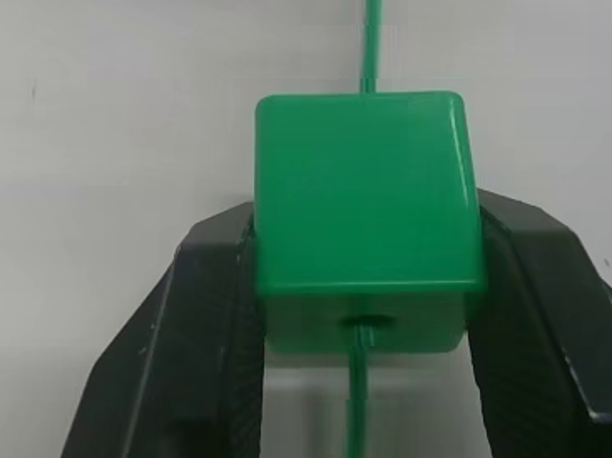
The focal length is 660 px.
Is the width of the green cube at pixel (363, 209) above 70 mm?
No
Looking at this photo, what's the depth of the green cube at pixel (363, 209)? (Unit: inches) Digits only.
3.3
